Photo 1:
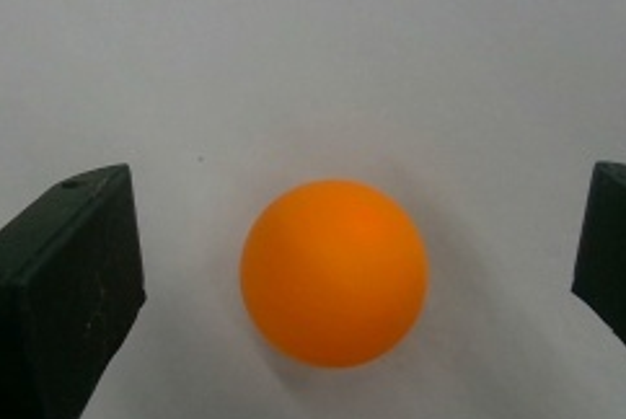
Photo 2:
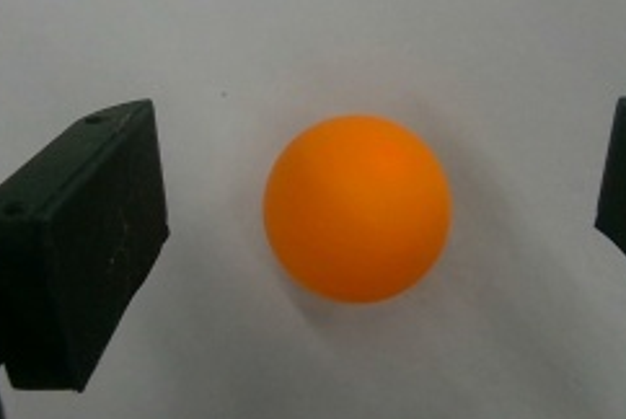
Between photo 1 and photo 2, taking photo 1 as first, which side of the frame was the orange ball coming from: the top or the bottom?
the bottom
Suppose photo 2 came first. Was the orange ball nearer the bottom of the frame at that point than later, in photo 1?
no
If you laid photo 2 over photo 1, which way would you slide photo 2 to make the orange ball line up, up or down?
down
